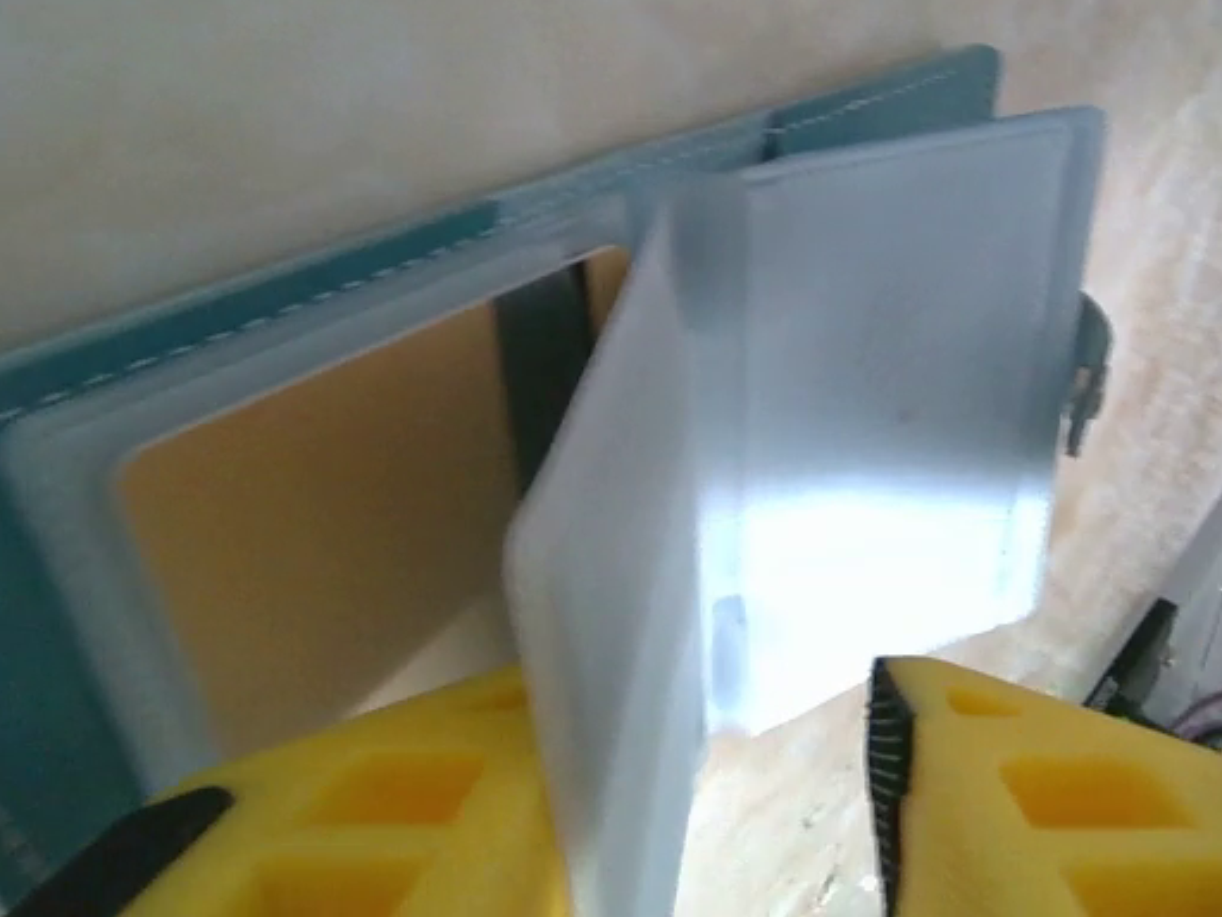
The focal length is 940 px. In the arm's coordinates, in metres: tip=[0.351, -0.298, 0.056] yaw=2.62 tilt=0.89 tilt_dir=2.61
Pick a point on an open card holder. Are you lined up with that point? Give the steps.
Open card holder: at (277, 289)
Going straight down, the gripper lands at: (503, 545)
Offset right in the image ≈ -0.021 m
Offset up in the image ≈ 0.041 m
Image right, in the arm's axes = (cos(yaw), sin(yaw)) = (cos(2.62), sin(2.62)) = (-0.867, 0.498)
Image up, in the arm's axes = (-sin(yaw), cos(yaw)) = (-0.498, -0.867)
Move = offset right × image right + offset up × image up = -0.021 × (-0.867, 0.498) + 0.041 × (-0.498, -0.867) = (-0.002, -0.046) m
Goal = tip + move = (0.351, -0.298) + (-0.002, -0.046) = (0.349, -0.344) m
Length of the move = √((-0.002)² + (-0.046)²) = 0.046 m
Lined up (within 0.02 m)? 0.046 ≥ 0.02, so no
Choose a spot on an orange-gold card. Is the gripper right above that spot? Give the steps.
Orange-gold card: at (322, 539)
Going straight down, the gripper lands at: (503, 545)
Offset right in the image ≈ -0.023 m
Offset up in the image ≈ 0.017 m
Image right, in the arm's axes = (cos(yaw), sin(yaw)) = (cos(2.62), sin(2.62)) = (-0.867, 0.498)
Image up, in the arm's axes = (-sin(yaw), cos(yaw)) = (-0.498, -0.867)
Move = offset right × image right + offset up × image up = -0.023 × (-0.867, 0.498) + 0.017 × (-0.498, -0.867) = (0.011, -0.026) m
Goal = tip + move = (0.351, -0.298) + (0.011, -0.026) = (0.362, -0.324) m
Length of the move = √(0.011² + (-0.026)²) = 0.028 m
Lined up (within 0.02 m)? 0.028 ≥ 0.02, so no
